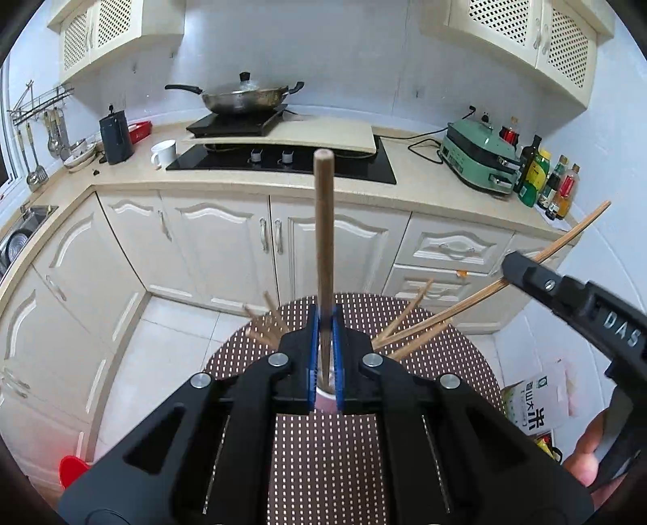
I'd like the distance from the camera to the spot at (514,183). A rough figure will do. Write numbers in words.
Sixty-six centimetres
Distance from camera: which is greater, the brown white-dotted cover at pixel (453,364) or the spot at (229,115)?
The spot at (229,115)
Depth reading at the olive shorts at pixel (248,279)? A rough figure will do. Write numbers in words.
Not in frame
